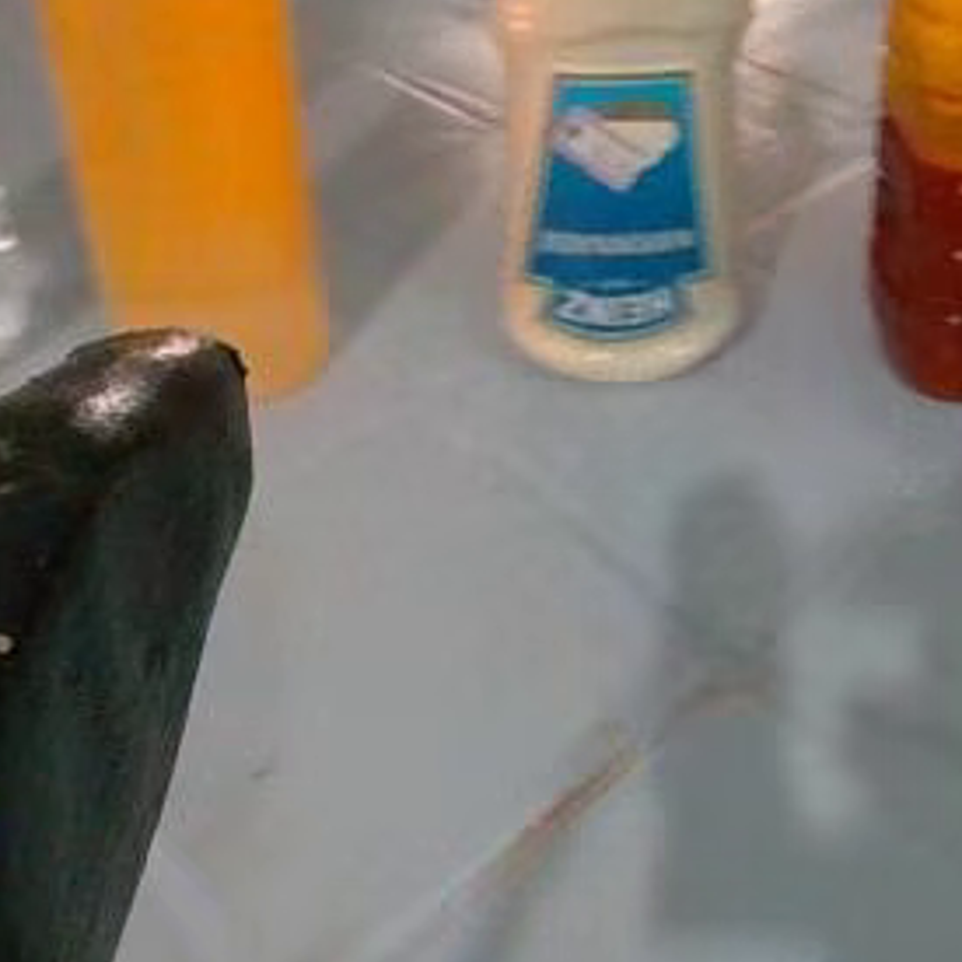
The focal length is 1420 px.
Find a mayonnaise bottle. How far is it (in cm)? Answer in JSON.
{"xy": [617, 8], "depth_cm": 30.5}
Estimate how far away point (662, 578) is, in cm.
29.5
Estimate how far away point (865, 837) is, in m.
0.236
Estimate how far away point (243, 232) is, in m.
0.331
